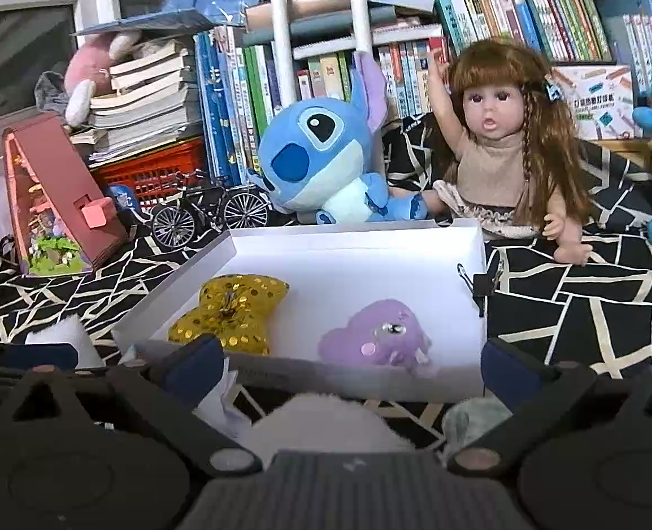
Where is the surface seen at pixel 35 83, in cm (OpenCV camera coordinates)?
(-61.1, -35.8, 66.0)

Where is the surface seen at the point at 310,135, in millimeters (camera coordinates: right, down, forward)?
(-17, -136, 433)

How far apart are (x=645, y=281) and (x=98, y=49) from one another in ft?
2.671

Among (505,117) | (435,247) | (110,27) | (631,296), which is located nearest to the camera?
(631,296)

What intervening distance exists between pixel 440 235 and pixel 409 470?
0.387 m

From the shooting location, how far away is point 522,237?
410mm

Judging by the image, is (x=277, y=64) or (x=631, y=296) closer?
(x=631, y=296)

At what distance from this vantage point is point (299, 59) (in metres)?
0.519

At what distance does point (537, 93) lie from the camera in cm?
36.0

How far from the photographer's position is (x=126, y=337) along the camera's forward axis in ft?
1.065

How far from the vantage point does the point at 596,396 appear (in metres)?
0.069

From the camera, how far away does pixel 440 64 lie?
41.5 centimetres

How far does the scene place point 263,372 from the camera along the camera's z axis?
284mm

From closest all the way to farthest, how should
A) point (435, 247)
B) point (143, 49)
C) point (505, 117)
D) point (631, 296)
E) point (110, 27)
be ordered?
1. point (631, 296)
2. point (505, 117)
3. point (435, 247)
4. point (110, 27)
5. point (143, 49)

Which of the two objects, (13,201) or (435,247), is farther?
(13,201)

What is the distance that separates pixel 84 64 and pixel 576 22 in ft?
2.504

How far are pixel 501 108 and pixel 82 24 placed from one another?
89.8 centimetres

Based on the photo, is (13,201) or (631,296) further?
(13,201)

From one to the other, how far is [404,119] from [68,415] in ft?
1.650

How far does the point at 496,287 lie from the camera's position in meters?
0.354

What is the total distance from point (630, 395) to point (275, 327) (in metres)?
0.312

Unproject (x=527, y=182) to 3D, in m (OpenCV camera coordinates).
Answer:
(0.210, -0.084, 0.399)

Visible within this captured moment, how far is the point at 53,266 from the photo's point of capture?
572 millimetres
